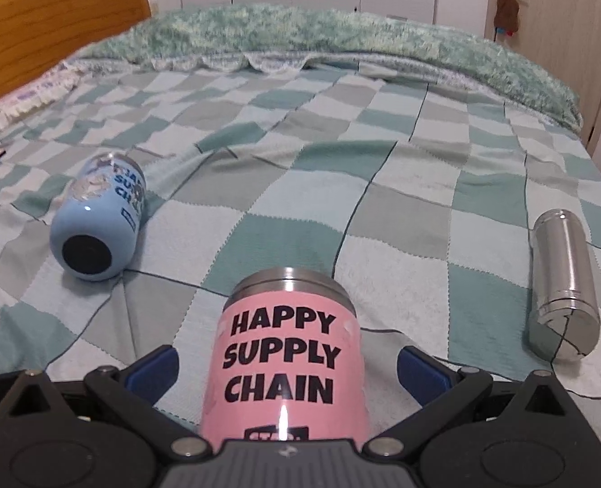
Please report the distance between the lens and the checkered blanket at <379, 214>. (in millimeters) Around 341 mm.
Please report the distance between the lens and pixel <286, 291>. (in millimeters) Around 159 mm.
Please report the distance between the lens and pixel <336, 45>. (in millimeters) Around 801 mm.
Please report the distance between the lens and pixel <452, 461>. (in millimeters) Around 47 mm.
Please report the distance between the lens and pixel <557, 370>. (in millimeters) Around 197 mm.
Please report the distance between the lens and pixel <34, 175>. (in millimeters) Around 435 mm.
